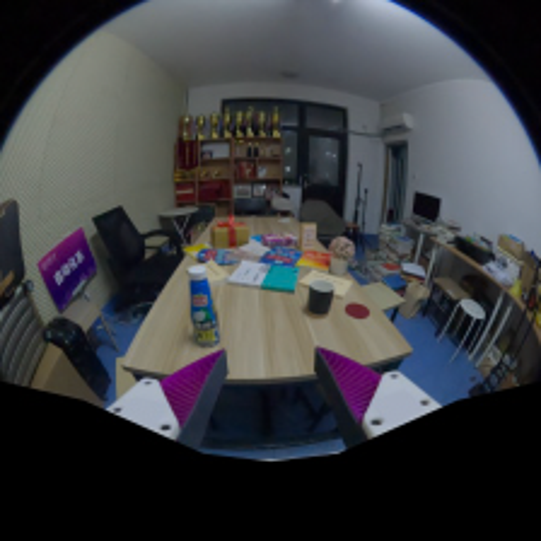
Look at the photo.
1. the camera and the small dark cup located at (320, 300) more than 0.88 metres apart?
no
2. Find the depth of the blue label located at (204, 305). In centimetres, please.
48.9
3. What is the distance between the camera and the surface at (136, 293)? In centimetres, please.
155.0
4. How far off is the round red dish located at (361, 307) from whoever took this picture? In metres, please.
0.715
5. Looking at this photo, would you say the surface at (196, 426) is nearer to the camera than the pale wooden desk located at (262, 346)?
yes
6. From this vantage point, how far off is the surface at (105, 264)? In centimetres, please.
154.7
